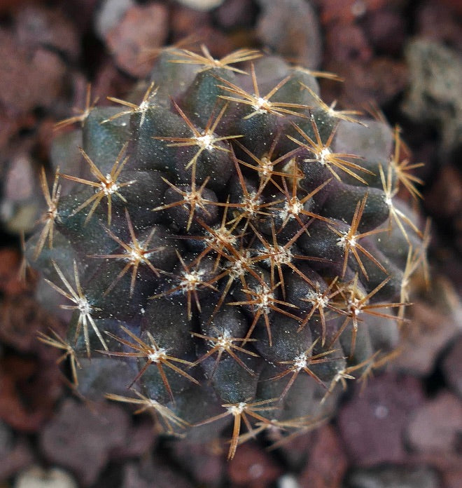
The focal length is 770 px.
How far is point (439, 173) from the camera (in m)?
0.125
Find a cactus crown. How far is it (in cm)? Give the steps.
Position in the image: (229, 246)
Edges: (164, 431), (290, 66)
Size in the image = √((290 - 164)² + (431 - 66)²) = 386 px
True size ≈ 4.3 cm
Distance = focal length × true size / size in the image = 770 × 4.3 / 386 = 8.6 cm
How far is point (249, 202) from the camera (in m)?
0.084
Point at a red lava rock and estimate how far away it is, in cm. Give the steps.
Position in the image: (379, 419)
Edges: (354, 462), (404, 376)
Size in the image = √((404 - 354)² + (462 - 376)²) = 99 px
True size ≈ 1.5 cm
Distance = focal length × true size / size in the image = 770 × 1.5 / 99 = 11.7 cm
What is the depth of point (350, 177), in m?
0.091
